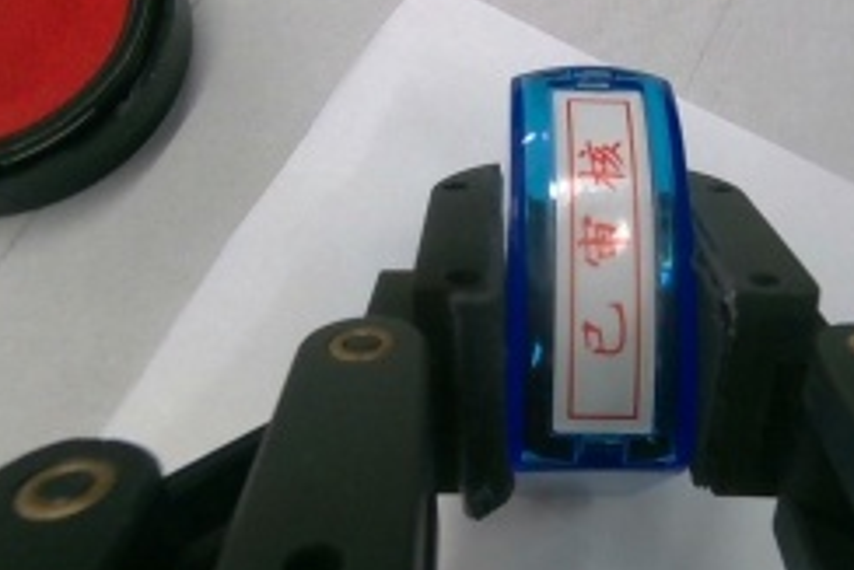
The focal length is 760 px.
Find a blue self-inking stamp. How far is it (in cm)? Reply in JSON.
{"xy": [603, 323], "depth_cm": 9.3}
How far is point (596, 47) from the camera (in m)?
0.149
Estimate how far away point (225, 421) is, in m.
0.124
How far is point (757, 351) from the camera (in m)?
0.084
